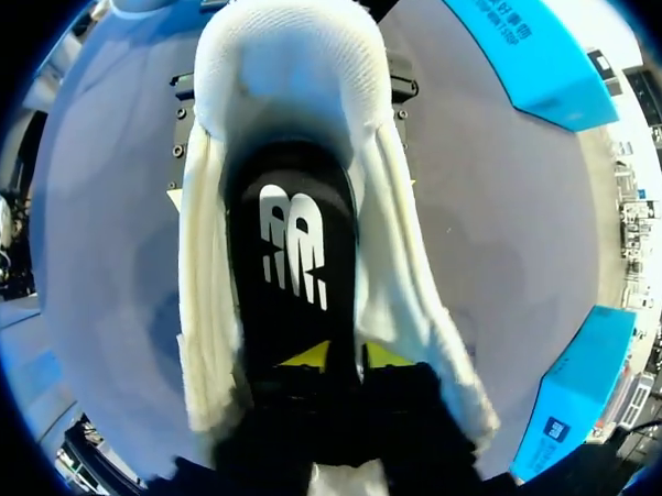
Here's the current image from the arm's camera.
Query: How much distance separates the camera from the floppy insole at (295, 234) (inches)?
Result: Roughly 4.2 in.
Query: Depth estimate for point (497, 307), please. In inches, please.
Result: Its depth is about 7.0 in.
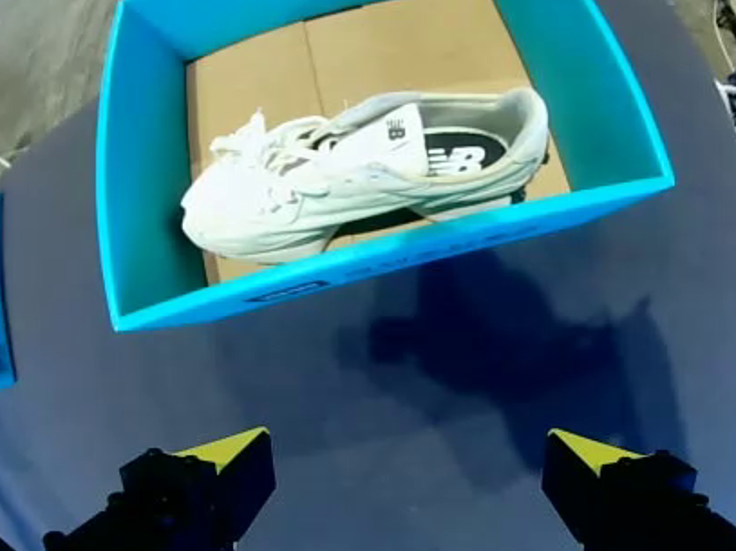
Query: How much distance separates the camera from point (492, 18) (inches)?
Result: Roughly 13.1 in.
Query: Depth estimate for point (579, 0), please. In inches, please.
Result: Its depth is about 7.8 in.
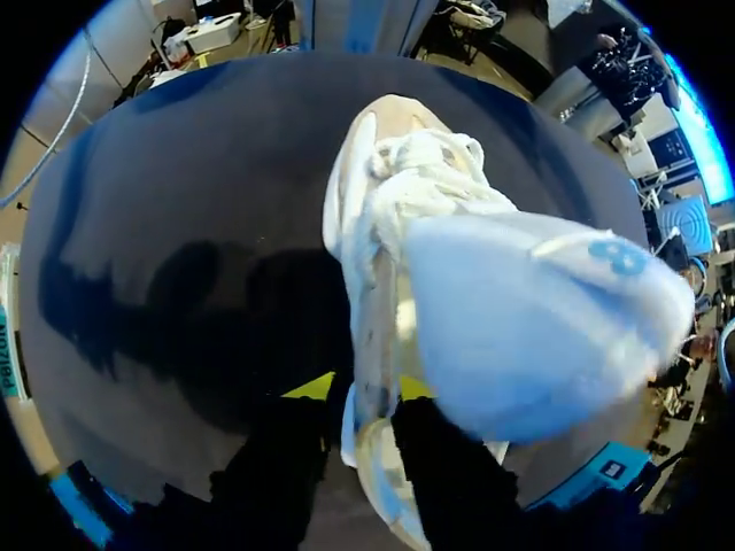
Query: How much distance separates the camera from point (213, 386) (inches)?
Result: Roughly 6.0 in.
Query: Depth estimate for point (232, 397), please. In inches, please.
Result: Its depth is about 6.1 in.
